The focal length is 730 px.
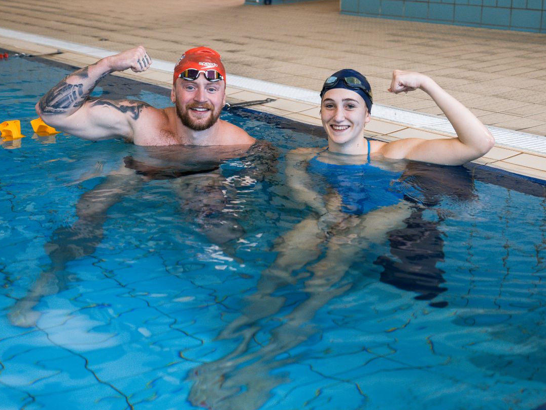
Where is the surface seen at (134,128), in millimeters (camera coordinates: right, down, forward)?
(-749, -411, 3955)

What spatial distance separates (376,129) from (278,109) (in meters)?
0.87

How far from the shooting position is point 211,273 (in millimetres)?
2780

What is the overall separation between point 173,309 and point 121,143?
200 cm

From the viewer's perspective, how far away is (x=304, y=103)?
5.30 meters

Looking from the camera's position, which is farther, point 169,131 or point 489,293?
point 169,131

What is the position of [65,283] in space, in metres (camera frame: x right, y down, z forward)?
(-0.76, 0.29, 2.70)

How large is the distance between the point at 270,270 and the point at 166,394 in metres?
0.79

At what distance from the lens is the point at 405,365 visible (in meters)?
2.18

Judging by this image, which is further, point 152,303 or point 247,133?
point 247,133

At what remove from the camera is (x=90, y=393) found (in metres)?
2.08

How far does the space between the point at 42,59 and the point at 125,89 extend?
1.81 meters

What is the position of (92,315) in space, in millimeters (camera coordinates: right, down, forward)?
(-612, 374, 2492)

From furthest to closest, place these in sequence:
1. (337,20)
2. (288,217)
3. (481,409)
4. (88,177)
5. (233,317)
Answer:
(337,20) → (88,177) → (288,217) → (233,317) → (481,409)

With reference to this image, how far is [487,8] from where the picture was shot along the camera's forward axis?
9.59 metres

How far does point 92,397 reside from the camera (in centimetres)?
206

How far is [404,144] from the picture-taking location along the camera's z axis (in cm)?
367

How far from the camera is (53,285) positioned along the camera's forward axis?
8.82 feet

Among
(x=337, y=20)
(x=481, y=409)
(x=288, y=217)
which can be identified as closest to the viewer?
(x=481, y=409)

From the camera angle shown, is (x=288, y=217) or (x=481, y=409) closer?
(x=481, y=409)

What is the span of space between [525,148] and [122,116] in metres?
2.23

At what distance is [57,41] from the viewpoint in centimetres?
866

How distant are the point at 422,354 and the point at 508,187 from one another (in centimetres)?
161
